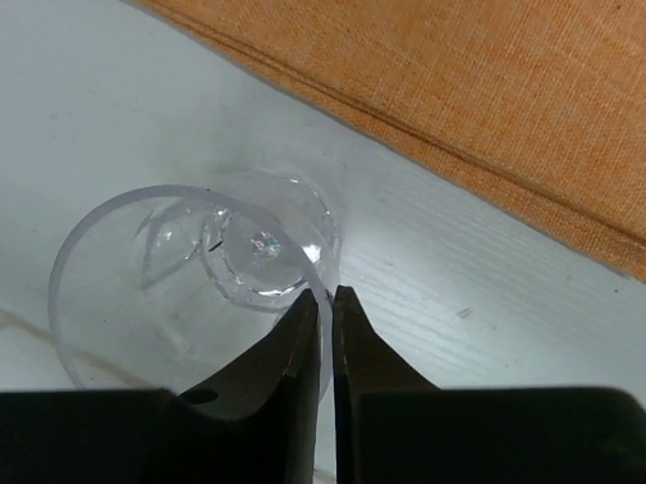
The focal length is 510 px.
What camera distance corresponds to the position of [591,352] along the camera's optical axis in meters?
0.241

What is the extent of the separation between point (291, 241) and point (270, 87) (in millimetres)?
74

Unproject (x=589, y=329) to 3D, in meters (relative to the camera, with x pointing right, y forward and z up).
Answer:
(0.129, 0.238, -0.042)

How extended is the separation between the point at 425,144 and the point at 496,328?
0.098 m

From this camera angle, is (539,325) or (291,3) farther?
(539,325)

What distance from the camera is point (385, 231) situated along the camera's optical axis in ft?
0.805

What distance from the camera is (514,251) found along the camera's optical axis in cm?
23.6

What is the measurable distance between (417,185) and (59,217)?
0.191 metres

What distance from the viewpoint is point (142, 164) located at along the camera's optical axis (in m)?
0.262

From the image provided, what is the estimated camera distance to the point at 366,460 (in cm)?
3.1

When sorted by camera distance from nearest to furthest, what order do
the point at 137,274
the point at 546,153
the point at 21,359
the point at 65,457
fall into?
the point at 65,457 → the point at 546,153 → the point at 137,274 → the point at 21,359

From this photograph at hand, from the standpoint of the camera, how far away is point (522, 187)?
222 mm

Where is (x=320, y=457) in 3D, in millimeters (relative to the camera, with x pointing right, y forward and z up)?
(0, 50, -21)

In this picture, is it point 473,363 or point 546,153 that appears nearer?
point 546,153

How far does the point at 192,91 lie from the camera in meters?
0.248

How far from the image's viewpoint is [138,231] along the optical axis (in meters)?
0.232

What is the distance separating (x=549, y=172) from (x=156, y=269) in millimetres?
180

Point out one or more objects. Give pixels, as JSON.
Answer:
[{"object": "clear cup", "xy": [141, 293]}]
